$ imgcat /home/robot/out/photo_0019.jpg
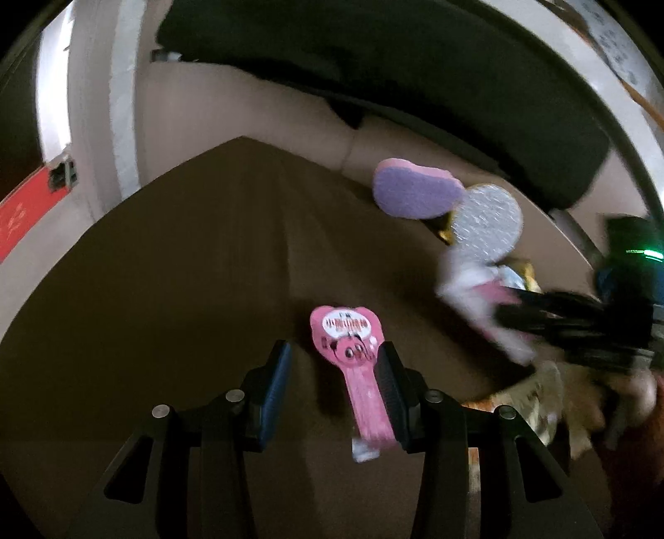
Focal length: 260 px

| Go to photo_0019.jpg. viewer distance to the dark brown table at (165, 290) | 5.7 in |
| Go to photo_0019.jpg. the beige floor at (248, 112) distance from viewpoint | 11.8 in |
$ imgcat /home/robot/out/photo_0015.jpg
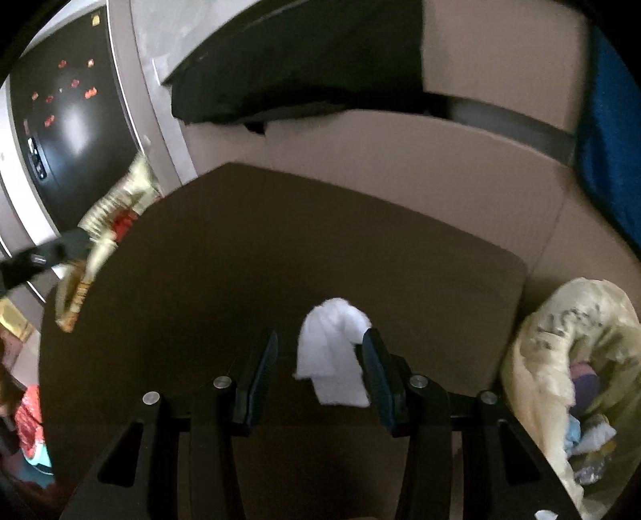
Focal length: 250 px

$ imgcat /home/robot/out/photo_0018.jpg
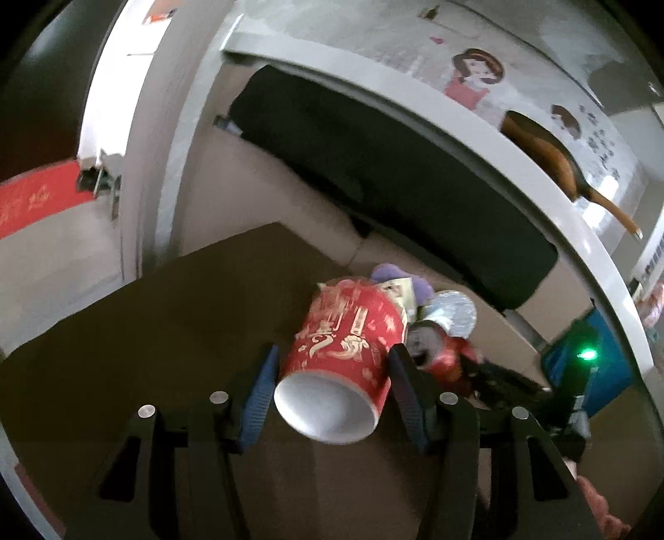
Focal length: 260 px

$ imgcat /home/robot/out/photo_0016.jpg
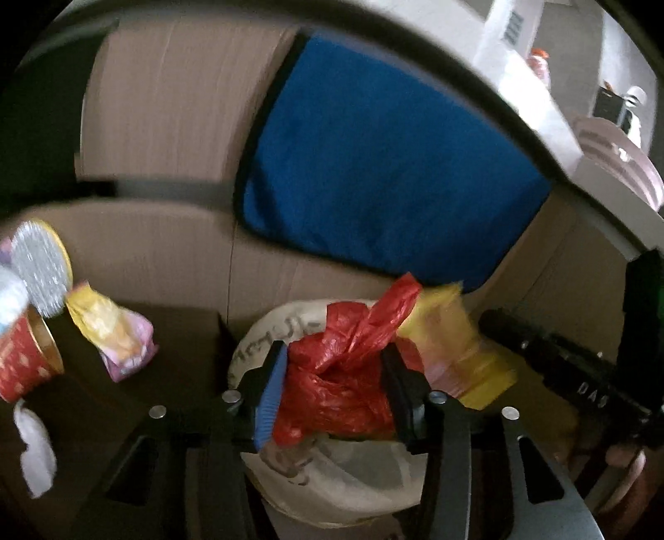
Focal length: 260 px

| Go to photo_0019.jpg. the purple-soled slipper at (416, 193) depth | 10.5 in |
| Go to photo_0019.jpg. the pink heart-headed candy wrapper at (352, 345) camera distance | 5.8 in |
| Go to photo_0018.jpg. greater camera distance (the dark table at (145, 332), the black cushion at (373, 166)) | the black cushion |
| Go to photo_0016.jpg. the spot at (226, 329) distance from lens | 10.7 in |
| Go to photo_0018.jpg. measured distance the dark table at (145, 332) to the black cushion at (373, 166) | 14.5 in |
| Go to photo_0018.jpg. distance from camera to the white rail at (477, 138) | 11.4 in |
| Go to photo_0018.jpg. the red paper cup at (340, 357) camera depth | 4.1 in |
